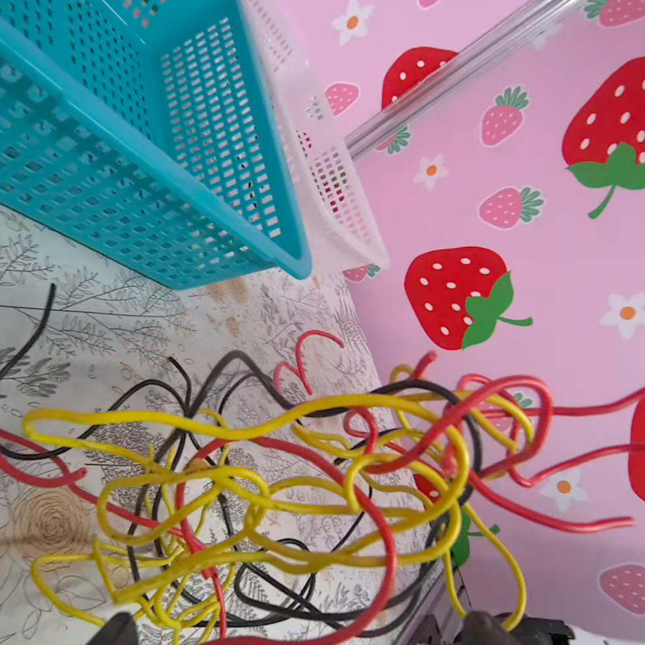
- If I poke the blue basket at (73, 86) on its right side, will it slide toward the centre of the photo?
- No
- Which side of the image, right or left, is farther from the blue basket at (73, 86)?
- Right
